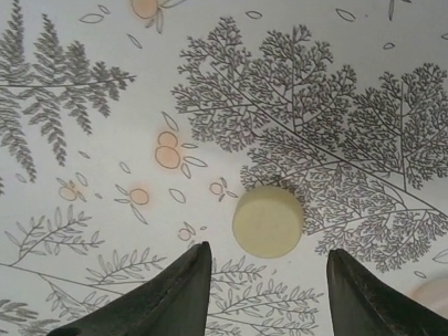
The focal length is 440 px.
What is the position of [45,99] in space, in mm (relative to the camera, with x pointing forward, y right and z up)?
(192, -73, 28)

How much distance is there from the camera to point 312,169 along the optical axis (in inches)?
7.01

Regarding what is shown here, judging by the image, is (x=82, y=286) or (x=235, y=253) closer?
(x=235, y=253)

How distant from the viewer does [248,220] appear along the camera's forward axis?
17.9cm

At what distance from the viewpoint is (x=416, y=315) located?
0.081m

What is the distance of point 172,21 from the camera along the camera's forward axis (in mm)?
170

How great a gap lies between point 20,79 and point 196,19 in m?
0.079

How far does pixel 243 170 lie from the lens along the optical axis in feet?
0.605

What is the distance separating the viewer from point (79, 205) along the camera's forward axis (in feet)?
0.681

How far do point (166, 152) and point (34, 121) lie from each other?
0.191ft

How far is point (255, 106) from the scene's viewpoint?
174 mm

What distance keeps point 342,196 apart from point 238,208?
0.044 metres

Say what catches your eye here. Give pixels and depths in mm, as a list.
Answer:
- yellowish cap (269, 222): 177 mm

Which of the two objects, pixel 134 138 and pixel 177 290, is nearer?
pixel 177 290

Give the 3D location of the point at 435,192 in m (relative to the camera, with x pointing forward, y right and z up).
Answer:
(0.170, 0.087, -0.010)

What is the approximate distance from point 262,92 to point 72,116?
81 millimetres

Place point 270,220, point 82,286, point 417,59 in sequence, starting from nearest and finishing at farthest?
point 417,59
point 270,220
point 82,286

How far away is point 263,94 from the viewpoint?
172 millimetres
